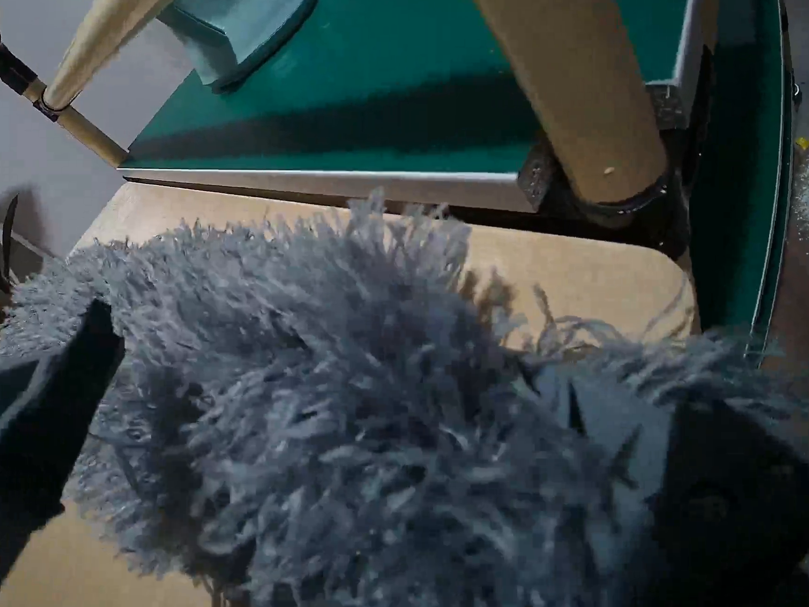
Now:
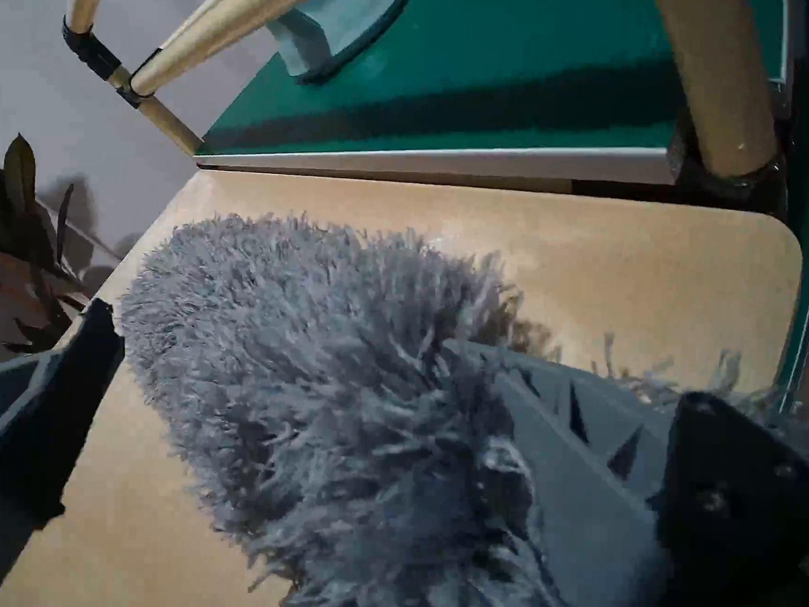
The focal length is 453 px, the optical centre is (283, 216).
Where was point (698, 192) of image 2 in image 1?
[567, 220]
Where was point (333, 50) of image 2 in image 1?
[239, 57]
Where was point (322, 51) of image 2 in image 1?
[228, 58]
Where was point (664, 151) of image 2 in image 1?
[515, 177]
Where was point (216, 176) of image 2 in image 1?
[139, 189]
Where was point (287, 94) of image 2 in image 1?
[204, 103]
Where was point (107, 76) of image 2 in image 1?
[22, 90]
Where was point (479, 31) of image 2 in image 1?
[369, 37]
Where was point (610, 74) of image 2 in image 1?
[477, 83]
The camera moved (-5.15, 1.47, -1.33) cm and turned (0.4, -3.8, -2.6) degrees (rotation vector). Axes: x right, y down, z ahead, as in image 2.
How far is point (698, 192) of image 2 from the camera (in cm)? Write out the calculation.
In image 1: (567, 220)
Lens distortion: too large to triangulate
Depth: about 14.3 cm
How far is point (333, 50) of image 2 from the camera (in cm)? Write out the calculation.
In image 1: (239, 57)
Lens distortion: small
With the camera's turn undone = (239, 57) rotated by (-0.4, 3.8, 2.6) degrees = (276, 60)
Parallax in x = 276 - 333 = -57 px
Pixels from centre = 276 - 283 = -7 px
Depth = (focal length * move right - pixels from centre * move ahead) / parallax = (453 * (-5.15) - (-7) * (-1.33)) / (-57) = (-2332.95 - 9.31) / (-57) = -2342.26 / (-57) = 41.1 cm
